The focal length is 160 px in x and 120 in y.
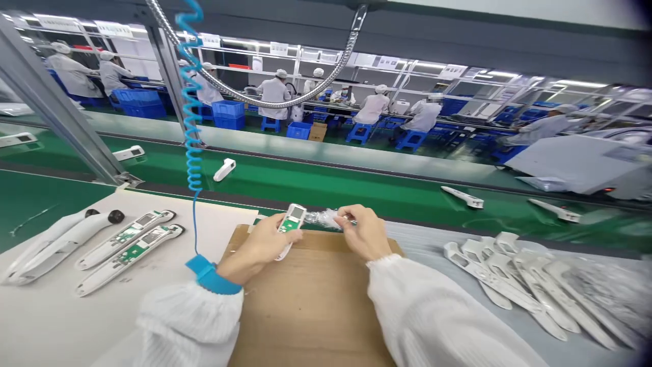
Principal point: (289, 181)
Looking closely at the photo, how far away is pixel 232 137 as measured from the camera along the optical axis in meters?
0.989

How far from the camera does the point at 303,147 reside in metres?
1.411

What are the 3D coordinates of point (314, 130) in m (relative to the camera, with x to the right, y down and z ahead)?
(0.491, -1.294, 3.061)

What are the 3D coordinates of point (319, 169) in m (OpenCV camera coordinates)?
(0.109, -0.057, 0.578)

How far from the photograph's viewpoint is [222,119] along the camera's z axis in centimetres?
291.7

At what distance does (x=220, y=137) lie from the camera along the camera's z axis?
951mm

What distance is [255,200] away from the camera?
41.3 centimetres

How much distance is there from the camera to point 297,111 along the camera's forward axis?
3126 mm

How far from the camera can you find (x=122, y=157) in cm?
57.9

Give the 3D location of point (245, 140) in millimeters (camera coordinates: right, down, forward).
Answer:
(-292, -366, 1056)

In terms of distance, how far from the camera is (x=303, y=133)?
296.8 centimetres

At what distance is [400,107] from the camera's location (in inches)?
117.44
